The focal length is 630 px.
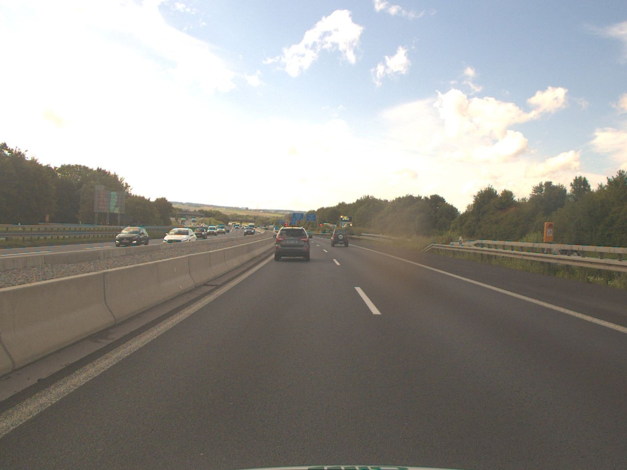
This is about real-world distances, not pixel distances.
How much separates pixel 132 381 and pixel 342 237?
5466cm

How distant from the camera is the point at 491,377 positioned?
22.3 ft

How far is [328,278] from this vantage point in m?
21.1

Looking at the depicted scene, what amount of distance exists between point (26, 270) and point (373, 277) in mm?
11926

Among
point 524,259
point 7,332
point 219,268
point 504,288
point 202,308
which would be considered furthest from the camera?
point 524,259

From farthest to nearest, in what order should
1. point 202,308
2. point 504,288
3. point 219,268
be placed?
point 219,268
point 504,288
point 202,308

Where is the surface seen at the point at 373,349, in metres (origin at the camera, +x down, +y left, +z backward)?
(1.45, -0.80, -8.40)

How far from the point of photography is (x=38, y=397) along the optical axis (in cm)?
587

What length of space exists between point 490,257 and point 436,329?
26.2 m

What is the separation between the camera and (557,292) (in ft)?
53.3

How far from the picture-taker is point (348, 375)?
6794 mm

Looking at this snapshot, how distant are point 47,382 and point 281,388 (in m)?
2.36

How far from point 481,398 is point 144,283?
338 inches

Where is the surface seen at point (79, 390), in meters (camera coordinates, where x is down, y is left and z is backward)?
(1.43, 2.25, -6.14)

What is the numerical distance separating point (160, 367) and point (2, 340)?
68.0 inches

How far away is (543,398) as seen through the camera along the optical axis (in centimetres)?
594

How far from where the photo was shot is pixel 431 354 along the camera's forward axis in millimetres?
8012

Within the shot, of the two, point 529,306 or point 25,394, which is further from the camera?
point 529,306

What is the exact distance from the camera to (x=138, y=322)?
10796 millimetres

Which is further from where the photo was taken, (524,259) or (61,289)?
(524,259)

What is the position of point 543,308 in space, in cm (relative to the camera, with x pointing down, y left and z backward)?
(145, -476, -1301)

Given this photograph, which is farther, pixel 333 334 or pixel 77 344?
pixel 333 334

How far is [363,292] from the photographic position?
16197 millimetres
